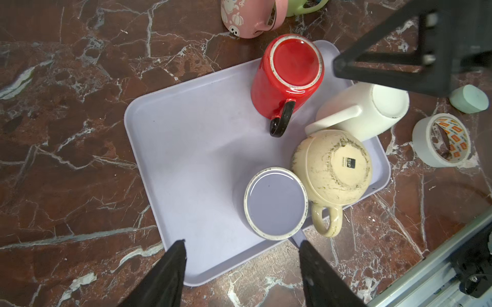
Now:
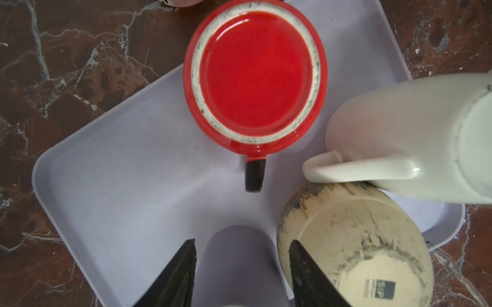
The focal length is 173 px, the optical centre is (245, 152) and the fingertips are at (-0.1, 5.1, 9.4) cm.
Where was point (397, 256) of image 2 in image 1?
[355, 146]
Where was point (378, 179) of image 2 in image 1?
[344, 121]
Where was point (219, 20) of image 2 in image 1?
[284, 38]
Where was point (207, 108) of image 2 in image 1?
[275, 70]
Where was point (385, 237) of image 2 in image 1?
[349, 139]
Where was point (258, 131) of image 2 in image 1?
[296, 84]
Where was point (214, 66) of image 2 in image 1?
[280, 54]
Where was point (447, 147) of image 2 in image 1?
[368, 96]
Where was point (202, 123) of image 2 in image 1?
[271, 75]
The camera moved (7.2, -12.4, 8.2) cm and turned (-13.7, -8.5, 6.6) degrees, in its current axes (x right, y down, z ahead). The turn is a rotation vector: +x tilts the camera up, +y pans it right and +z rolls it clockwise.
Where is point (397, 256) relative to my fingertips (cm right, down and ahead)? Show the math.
Match in image 1: (355, 146)
Lens distortion: small
With the camera's turn undone = (355, 146) rotated by (13.7, 8.5, -6.6) degrees = (398, 83)
Disparity in y = 83 - 256 = -173 px
Pixels from centre = 83 - 152 = -69 px
Depth = (focal length · move down - pixels from centre · move ahead) / disparity = (173 · (-12.4) - (-69) · 8.2) / (-173) = (-2145.2 - (-565.8)) / (-173) = -1579.4 / (-173) = 9.1 cm
Right of the camera ≈ 8.1 cm
Down from the camera ≈ 5.2 cm
Offset = (right, down, depth) - fingertips = (8.1, 5.2, 9.1) - (-0.1, 5.1, 9.4) = (8.2, 0.1, -0.3) cm
Is that point where the fingertips would close? no
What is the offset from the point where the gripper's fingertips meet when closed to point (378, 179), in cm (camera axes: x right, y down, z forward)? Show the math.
Match in image 1: (344, 121)
Lens distortion: small
With the camera's turn undone = (344, 121) rotated by (13.7, 8.5, -6.6) degrees = (385, 54)
Disparity in y = 54 - 179 = -125 px
Pixels from centre = 54 - 152 = -98 px
Depth = (focal length · move down - pixels from centre · move ahead) / disparity = (173 · (-12.4) - (-98) · 8.2) / (-125) = (-2145.2 - (-803.6)) / (-125) = -1341.6 / (-125) = 10.7 cm
Right of the camera = (x - centre x) · depth / focal length = (378 - 245) · 10.7 / 173 = 8.2 cm
Down from the camera = (y - centre y) · depth / focal length = (179 - 152) · 10.7 / 173 = 1.7 cm
Offset = (right, down, depth) - fingertips = (8.2, 1.7, 10.7) - (-0.1, 5.1, 9.4) = (8.3, -3.4, 1.3) cm
Is that point where the fingertips would close? no
